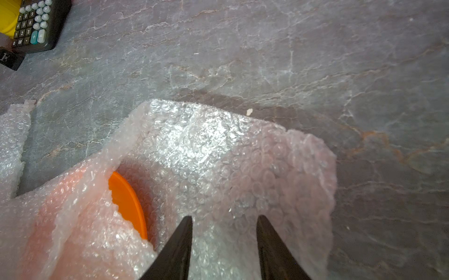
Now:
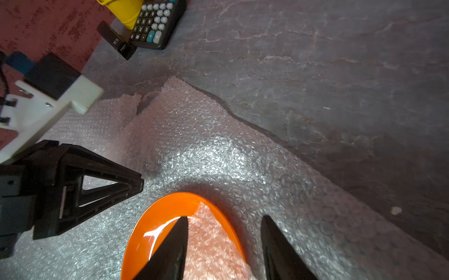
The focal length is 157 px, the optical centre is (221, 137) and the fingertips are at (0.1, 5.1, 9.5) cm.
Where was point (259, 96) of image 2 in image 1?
[145, 62]
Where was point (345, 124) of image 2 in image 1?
[210, 61]
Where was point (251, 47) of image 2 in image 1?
[134, 22]
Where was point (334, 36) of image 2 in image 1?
out of view
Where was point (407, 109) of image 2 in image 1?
[247, 35]
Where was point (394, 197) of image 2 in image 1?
[247, 103]
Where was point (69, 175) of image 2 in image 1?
out of view
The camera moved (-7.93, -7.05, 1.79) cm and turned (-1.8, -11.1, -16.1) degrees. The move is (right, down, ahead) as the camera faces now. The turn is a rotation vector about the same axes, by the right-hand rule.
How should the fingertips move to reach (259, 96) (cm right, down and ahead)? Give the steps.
In image 1: (145, 62)
Lens distortion: small
Corrected for the turn = (145, 62) rotated by (1.8, 11.1, 16.1) degrees = (201, 47)
Shift in x = 201 - 259 = -58 px
Pixels from centre = 201 - 221 = -20 px
Depth = (focal length × move right - pixels from centre × move ahead) / shift = (157 × (-7.93) - (-20) × 1.79) / (-58) = (-1245.01 - (-35.8)) / (-58) = -1209.21 / (-58) = 20.8 cm
Right of the camera ≈ 5.1 cm
Down from the camera ≈ -5.0 cm
Offset = (right, down, depth) - fingertips = (5.1, -5.0, 20.8) - (0.1, 5.1, 9.5) = (5.0, -10.1, 11.3) cm
Between the fingers? no
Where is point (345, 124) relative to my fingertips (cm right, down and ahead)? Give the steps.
In image 1: (210, 61)
Lens distortion: small
Corrected for the turn = (210, 61) rotated by (1.8, 11.1, 16.1) degrees = (263, 58)
Shift in x = 263 - 345 = -82 px
Pixels from centre = 263 - 221 = 42 px
Depth = (focal length × move right - pixels from centre × move ahead) / shift = (157 × (-7.93) - 42 × 1.79) / (-82) = (-1245.01 - 75.18) / (-82) = -1320.19 / (-82) = 16.1 cm
Right of the camera = (x - centre x) × depth / focal length = (345 - 221) × 16.1 / 157 = 12.7 cm
Down from the camera = (y - centre y) × depth / focal length = (124 - 137) × 16.1 / 157 = -1.3 cm
Offset = (right, down, depth) - fingertips = (12.7, -1.3, 16.1) - (0.1, 5.1, 9.5) = (12.6, -6.4, 6.6) cm
Between the fingers? no
